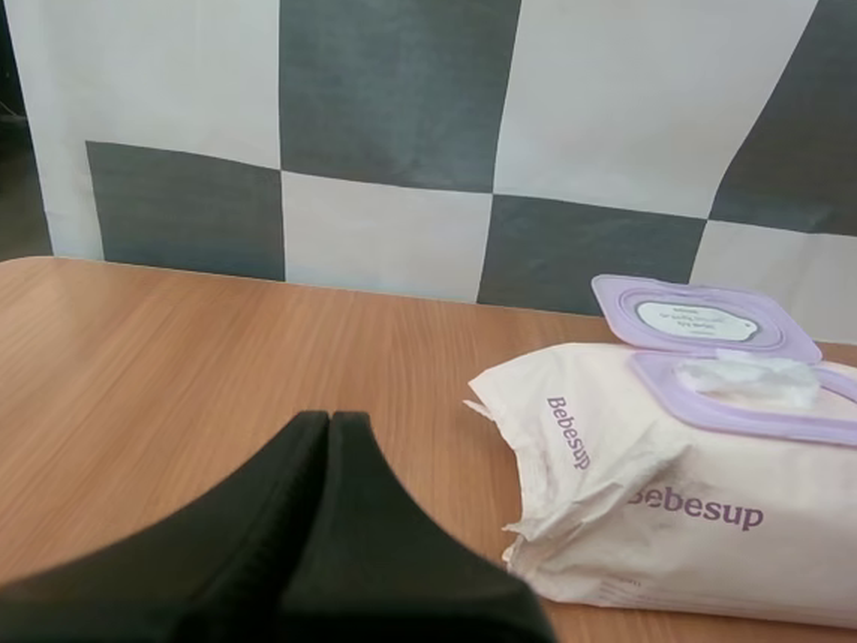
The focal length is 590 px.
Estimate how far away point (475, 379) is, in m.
0.306
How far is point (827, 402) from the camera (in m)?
0.249
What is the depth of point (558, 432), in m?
0.265
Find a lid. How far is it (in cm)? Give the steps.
Location: (650, 314)
Opposite edges: (601, 307), (804, 333)
Span in pixels = sqrt((804 - 601)^2 + (333 - 307)^2) = 205 px
True span ≈ 11.1 cm
Depth = focal length * true span / span in pixels = 590 * 11.1 / 205 = 31.9 cm
